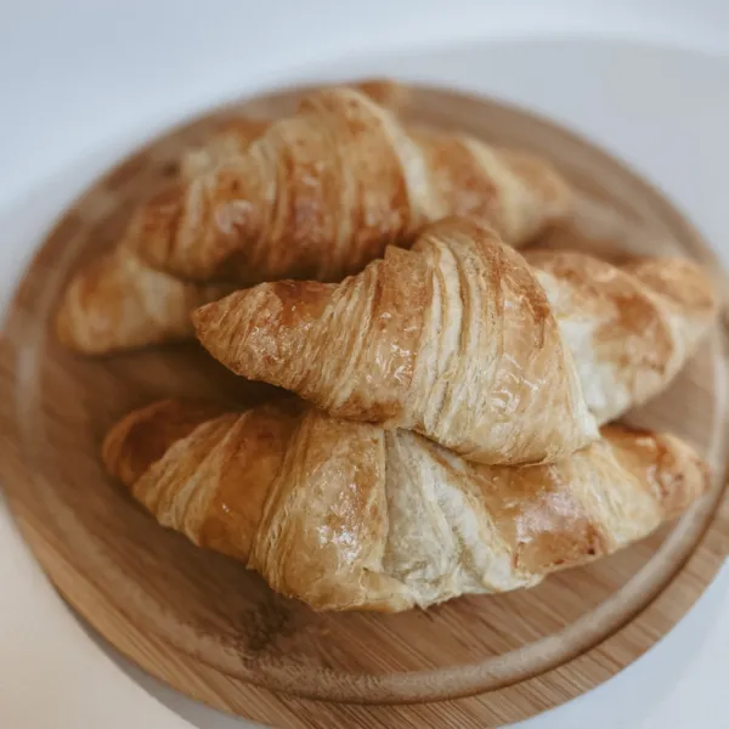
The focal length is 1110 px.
Seen from the camera, the golden brown croissant located at (390, 503) lies at a depth of 0.27 metres.
Seen from the camera, the point at (325, 256) lies at a depth of 0.30 metres.
Seen from the camera, the point at (282, 195) lies at a depth of 0.29 metres.
Seen from the camera, the point at (655, 334) lies at a depth of 0.29 metres.
Seen from the camera, the point at (326, 351) lies at a depth of 0.26 metres.
Going straight from the golden brown croissant located at (390, 503) to the point at (655, 334) covers 0.08 metres.
